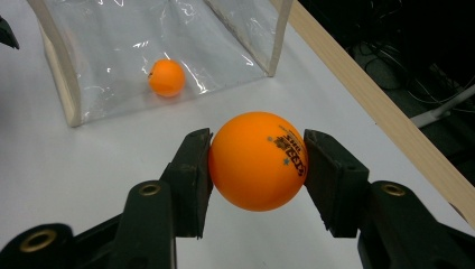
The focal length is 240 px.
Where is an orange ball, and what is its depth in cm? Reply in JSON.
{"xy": [258, 161], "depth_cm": 8.2}
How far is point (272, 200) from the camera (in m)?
0.086
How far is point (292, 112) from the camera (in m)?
0.310
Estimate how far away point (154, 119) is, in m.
0.260
